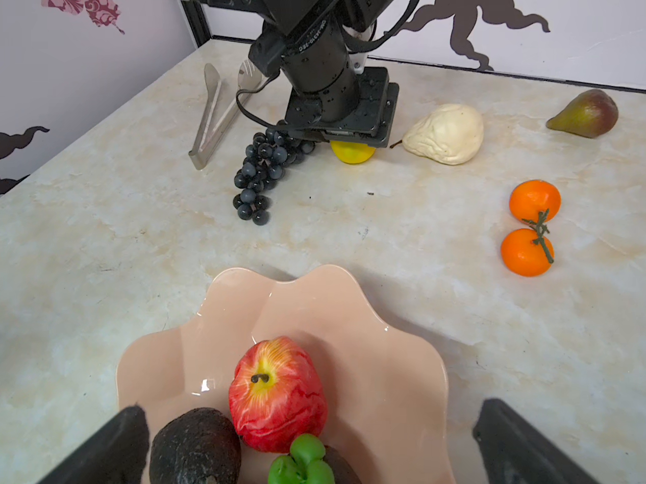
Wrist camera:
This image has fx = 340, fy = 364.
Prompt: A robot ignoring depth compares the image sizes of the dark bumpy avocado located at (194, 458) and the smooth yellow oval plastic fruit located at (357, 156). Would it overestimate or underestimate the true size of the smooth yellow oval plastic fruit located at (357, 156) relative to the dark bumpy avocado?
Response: Underestimate

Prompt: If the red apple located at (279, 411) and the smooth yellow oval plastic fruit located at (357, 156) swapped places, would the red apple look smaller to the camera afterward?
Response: Yes

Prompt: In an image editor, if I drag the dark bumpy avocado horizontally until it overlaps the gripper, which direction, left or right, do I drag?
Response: Right

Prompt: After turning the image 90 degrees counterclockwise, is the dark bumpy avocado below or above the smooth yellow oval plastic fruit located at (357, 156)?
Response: Below

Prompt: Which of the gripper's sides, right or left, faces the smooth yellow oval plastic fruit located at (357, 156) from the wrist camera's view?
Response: Right

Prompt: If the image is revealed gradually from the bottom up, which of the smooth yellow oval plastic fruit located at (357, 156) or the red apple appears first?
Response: The red apple

